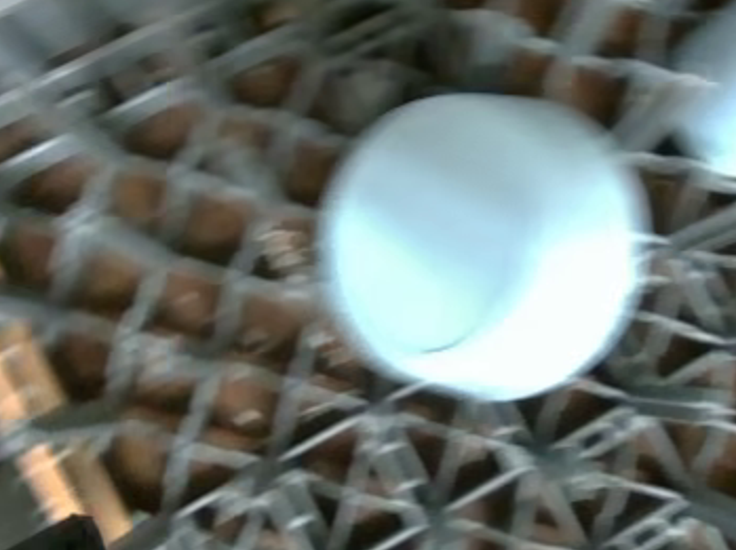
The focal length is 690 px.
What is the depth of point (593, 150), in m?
0.233
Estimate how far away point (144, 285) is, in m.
0.311
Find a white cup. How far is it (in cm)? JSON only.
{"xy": [486, 220], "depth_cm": 21.8}
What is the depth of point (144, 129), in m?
0.321
